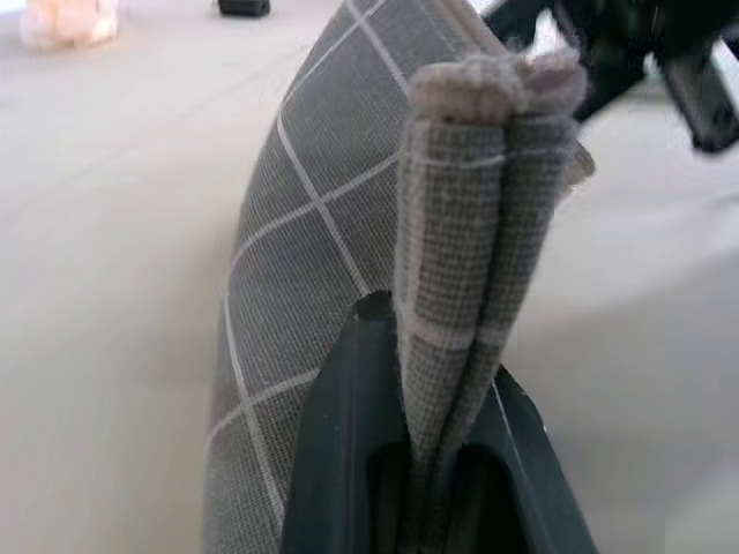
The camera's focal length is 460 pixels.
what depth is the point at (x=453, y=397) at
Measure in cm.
5.7 cm
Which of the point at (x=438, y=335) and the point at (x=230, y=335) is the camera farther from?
the point at (x=230, y=335)
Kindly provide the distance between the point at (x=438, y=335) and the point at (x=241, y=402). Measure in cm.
6.0 cm
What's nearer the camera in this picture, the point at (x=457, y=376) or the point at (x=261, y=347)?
the point at (x=457, y=376)
